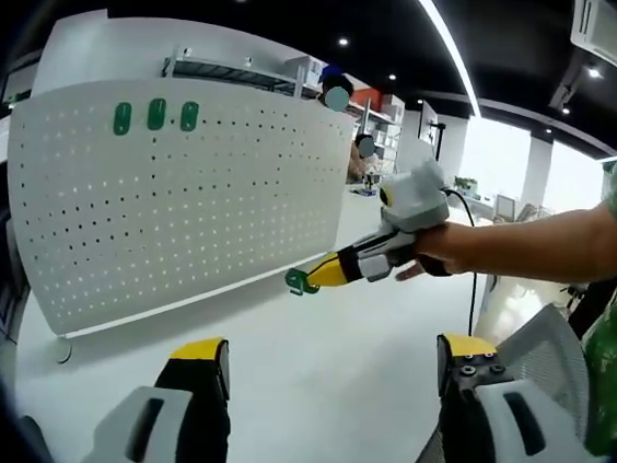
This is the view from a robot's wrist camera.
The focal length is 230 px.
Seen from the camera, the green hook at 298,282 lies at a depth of 27 centimeters.
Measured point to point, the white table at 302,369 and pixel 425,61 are 440 centimeters apart.
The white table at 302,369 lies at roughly 28 centimeters from the camera.
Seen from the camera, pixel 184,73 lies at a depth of 177 centimeters.
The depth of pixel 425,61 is 277 centimeters.
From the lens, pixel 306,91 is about 268 centimeters away.
